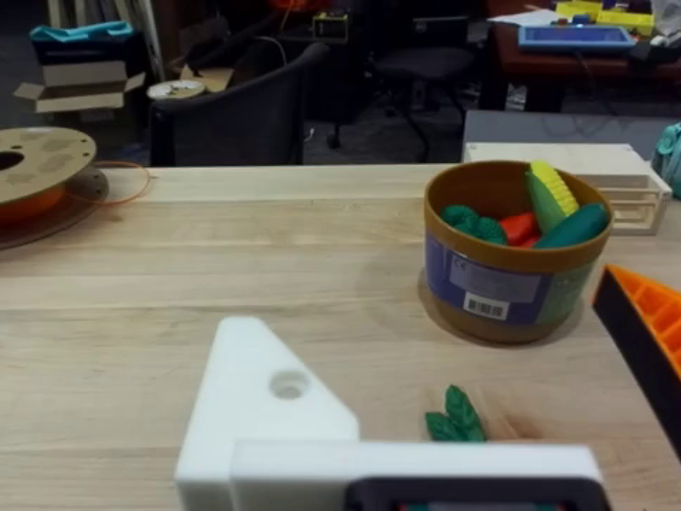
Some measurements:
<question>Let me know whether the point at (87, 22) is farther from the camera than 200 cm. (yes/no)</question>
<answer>Yes</answer>
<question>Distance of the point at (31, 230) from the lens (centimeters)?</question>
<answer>54.3 cm</answer>
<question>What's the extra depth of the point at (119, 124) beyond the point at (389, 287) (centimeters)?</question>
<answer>215.7 cm</answer>
